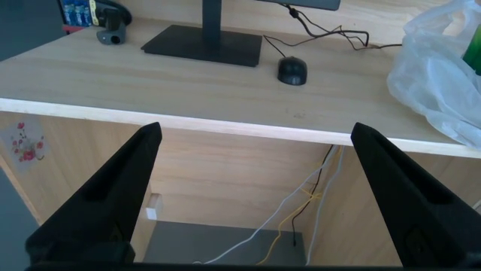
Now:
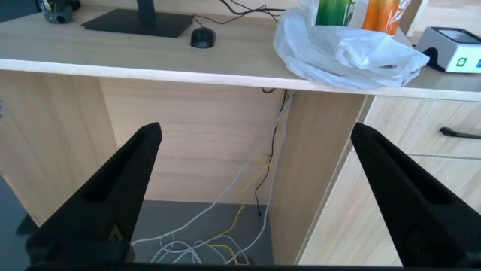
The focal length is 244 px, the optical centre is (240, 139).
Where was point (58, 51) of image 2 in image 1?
[126, 88]
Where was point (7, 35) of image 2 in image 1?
[59, 63]
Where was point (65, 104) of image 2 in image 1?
[105, 131]
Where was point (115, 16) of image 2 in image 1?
[173, 35]
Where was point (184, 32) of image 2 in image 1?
[261, 59]
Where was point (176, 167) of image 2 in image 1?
[208, 191]
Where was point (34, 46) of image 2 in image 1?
[94, 79]
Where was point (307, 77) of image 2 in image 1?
[464, 141]
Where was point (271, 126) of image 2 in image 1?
[321, 153]
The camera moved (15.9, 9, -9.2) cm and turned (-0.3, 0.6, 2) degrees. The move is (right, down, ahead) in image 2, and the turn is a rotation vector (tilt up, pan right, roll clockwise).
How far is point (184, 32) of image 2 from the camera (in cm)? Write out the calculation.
In image 1: (261, 59)
Lens distortion: small
Corrected for the turn = (261, 59) rotated by (0.3, -0.6, -2) degrees = (256, 57)
Disparity in x = 256 - 184 = 72 px
Pixels from centre = 256 - 240 = 16 px
Depth = (focal length * move right - pixels from centre * move ahead) / disparity = (244 * 15.9 - 16 * (-9.2)) / 72 = (3879.6 - (-147.2)) / 72 = 4026.8 / 72 = 55.9 cm
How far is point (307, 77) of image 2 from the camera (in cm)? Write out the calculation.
In image 1: (464, 141)
Lens distortion: small
Corrected for the turn = (464, 141) rotated by (0.3, -0.6, -2) degrees = (459, 132)
Disparity in x = 459 - 307 = 152 px
Pixels from centre = 459 - 240 = 219 px
Depth = (focal length * move right - pixels from centre * move ahead) / disparity = (244 * 15.9 - 219 * (-9.2)) / 152 = (3879.6 - (-2014.8)) / 152 = 5894.4 / 152 = 38.8 cm
